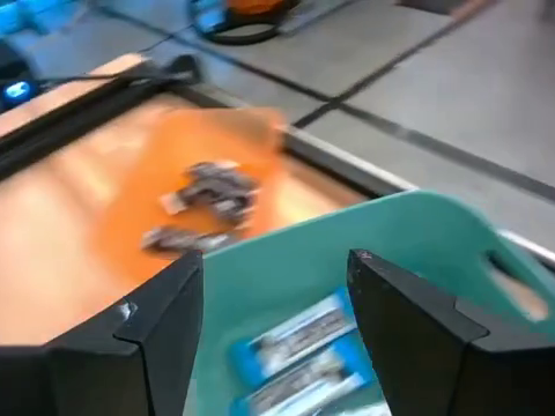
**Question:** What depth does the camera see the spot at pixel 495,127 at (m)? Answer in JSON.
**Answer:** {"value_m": 1.76}

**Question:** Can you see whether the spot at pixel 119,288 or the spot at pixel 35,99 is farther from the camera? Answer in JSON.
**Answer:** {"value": "spot at pixel 35,99"}

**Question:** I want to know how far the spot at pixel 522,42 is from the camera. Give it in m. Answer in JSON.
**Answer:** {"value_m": 2.24}

